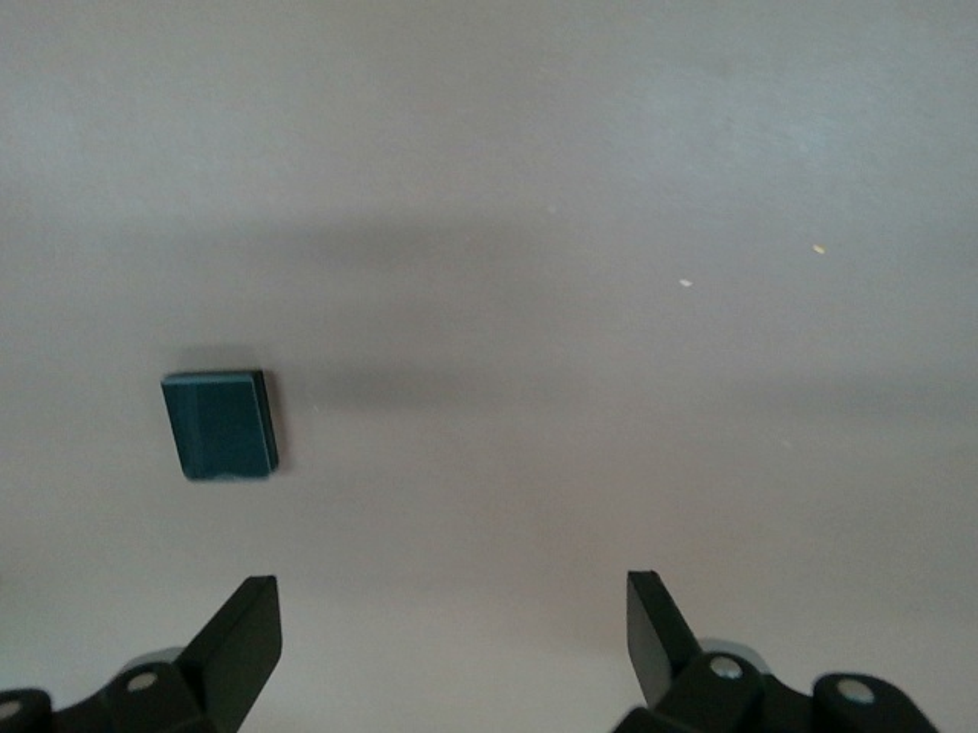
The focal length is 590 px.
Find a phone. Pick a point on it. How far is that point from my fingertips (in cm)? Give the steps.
Where the fingertips would meet: pixel (453, 584), depth ≈ 16.4 cm
Phone: pixel (222, 426), depth ≈ 42.7 cm
Ahead = object depth − fingertip depth = 42.7 − 16.4 = 26.3 cm
Right of the fingertips ≈ -18.5 cm
Down from the fingertips ≈ -1.8 cm
Straight-line distance = √(ahead² + right² + down²) = √(26.3² + (-18.5)² + (-1.8)²) = 32.2 cm
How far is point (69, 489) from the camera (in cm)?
47.8
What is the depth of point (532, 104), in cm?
35.9
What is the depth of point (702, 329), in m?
0.39
